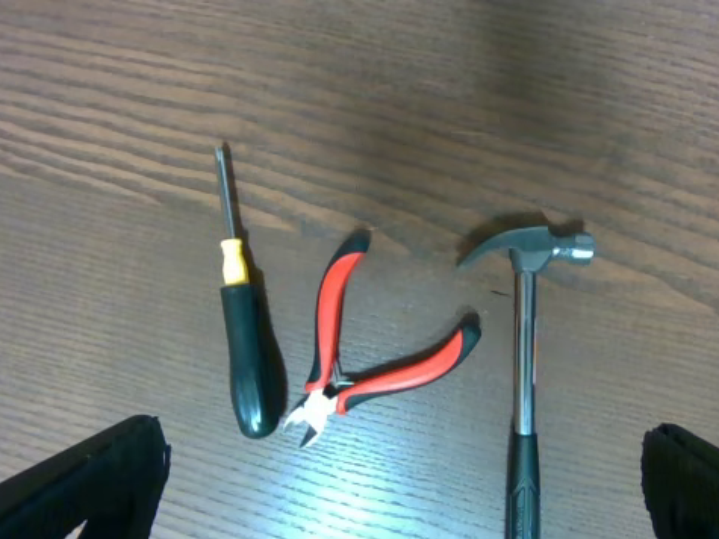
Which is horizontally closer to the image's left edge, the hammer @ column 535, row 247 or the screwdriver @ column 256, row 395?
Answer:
The screwdriver.
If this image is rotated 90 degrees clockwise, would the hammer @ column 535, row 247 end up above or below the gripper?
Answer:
Below.
